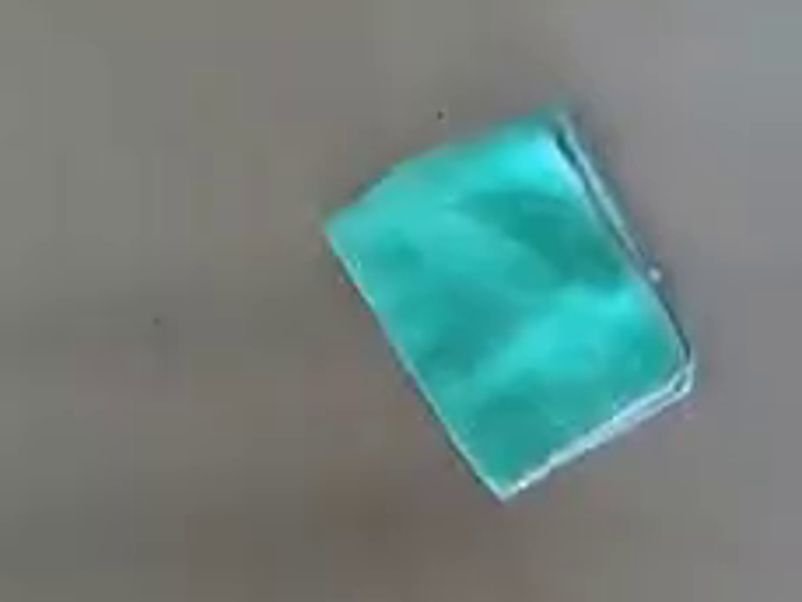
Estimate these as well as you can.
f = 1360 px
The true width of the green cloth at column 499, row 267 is 11.5 centimeters.
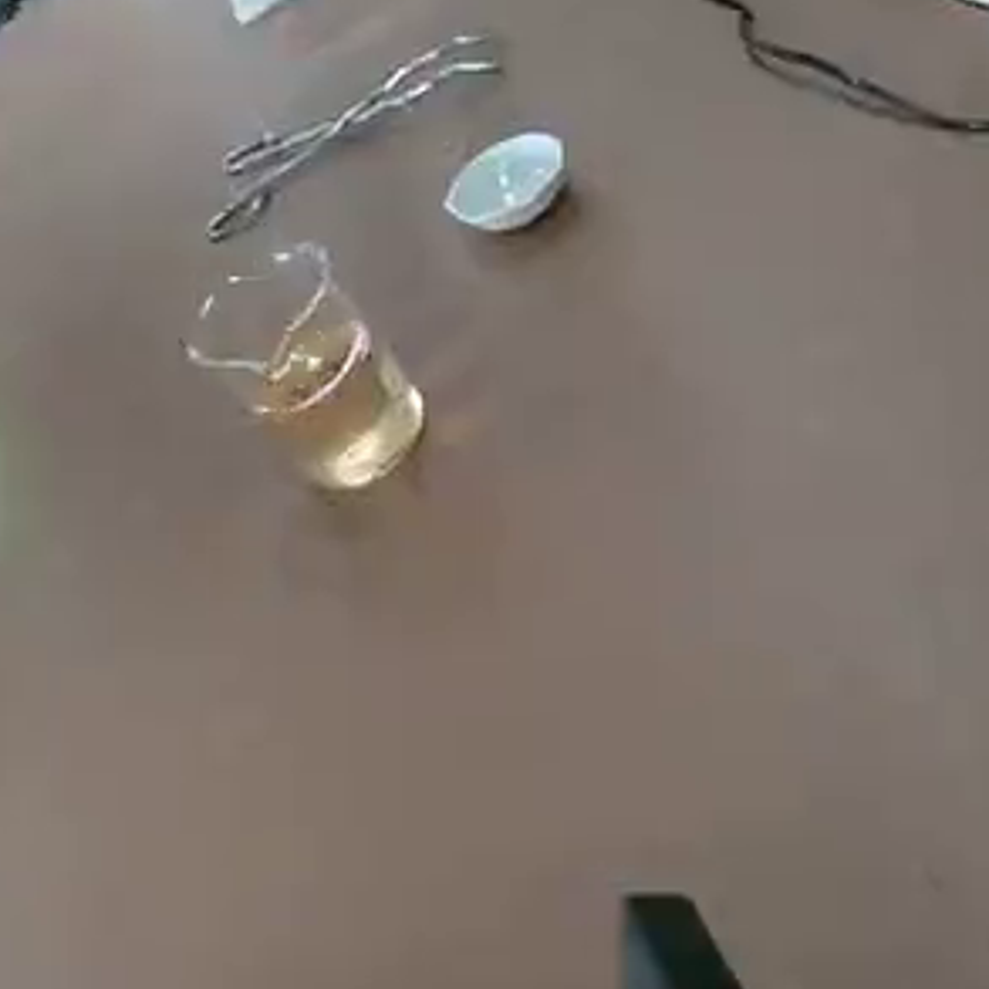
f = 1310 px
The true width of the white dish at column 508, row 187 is 6.5 centimeters.
